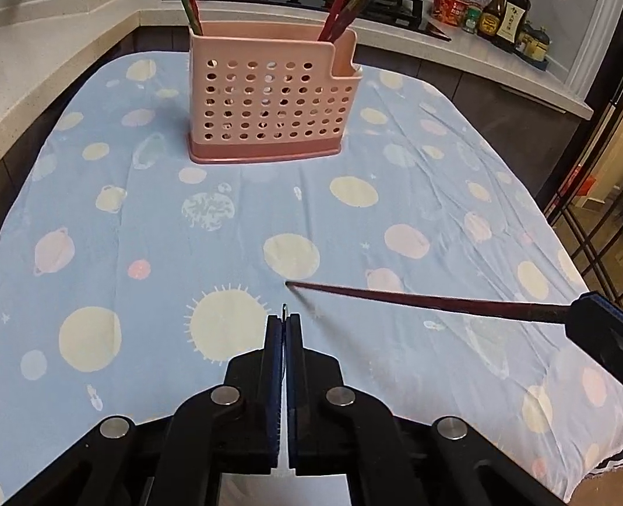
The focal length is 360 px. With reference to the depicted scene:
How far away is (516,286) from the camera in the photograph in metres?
0.35

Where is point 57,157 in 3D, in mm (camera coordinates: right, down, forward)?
(-292, -107, 327)

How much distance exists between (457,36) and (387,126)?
2.257ft

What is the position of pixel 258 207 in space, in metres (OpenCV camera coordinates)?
(-0.051, -0.044, 0.343)

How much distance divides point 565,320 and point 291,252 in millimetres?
235

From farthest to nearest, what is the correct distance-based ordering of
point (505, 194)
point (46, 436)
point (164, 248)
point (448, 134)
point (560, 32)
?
point (560, 32) → point (448, 134) → point (505, 194) → point (164, 248) → point (46, 436)

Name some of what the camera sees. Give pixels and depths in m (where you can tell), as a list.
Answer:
- pink perforated utensil holder (271,104): 0.340 m
- blue tablecloth (166,262): 0.282 m
- dark red chopstick (429,301)

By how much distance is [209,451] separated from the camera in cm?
6.2

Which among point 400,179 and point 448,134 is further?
point 448,134

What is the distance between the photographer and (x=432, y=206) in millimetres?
400

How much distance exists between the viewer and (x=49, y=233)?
266mm

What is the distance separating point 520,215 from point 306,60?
1.141 ft

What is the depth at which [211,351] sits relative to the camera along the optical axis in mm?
244

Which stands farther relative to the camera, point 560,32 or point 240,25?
point 560,32

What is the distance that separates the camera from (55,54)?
397mm

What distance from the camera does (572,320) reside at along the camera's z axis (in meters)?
0.11

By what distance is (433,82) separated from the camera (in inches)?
31.42

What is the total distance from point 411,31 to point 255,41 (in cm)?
68.5
